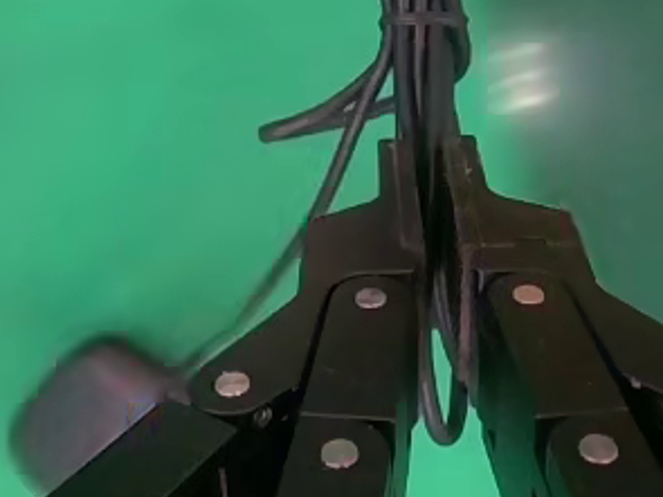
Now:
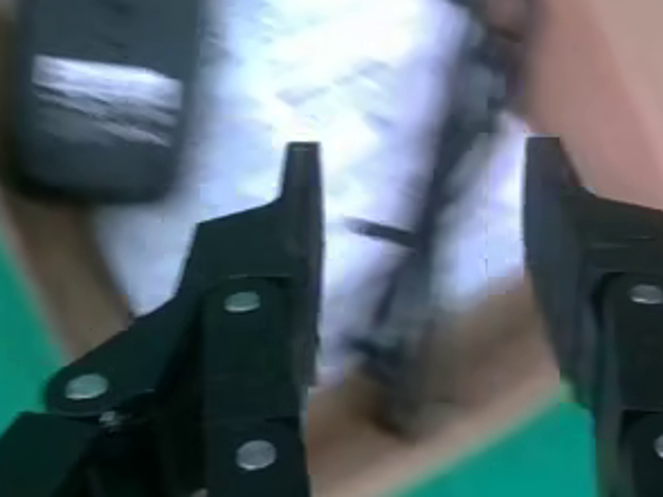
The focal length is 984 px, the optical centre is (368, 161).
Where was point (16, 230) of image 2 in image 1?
out of view
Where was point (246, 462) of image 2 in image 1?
on the gripper
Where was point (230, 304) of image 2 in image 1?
on the gripper
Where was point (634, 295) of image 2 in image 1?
on the gripper
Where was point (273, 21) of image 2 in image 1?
out of view
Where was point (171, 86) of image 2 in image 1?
out of view
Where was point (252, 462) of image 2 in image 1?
on the gripper
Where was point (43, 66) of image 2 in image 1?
out of view
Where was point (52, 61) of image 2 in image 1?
out of view
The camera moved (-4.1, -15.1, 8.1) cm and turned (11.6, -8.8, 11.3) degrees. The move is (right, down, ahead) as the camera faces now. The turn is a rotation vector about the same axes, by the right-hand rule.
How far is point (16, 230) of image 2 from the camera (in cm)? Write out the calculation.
Match in image 1: out of view, so can't triangulate
Depth by eye: about 27.3 cm
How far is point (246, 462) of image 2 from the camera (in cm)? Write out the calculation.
Match in image 1: it moves with the camera, so can't triangulate
Depth by eye: about 9.9 cm
